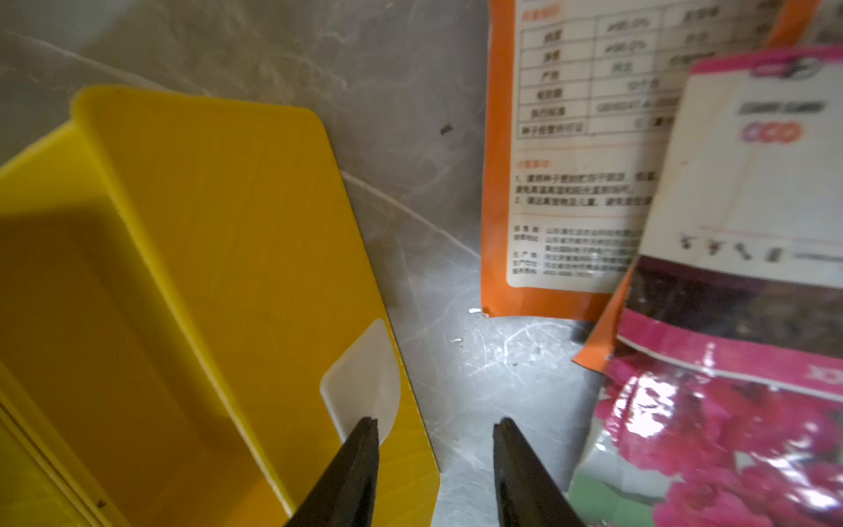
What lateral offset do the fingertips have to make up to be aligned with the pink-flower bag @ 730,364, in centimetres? I'd say 8.3 cm to the right.
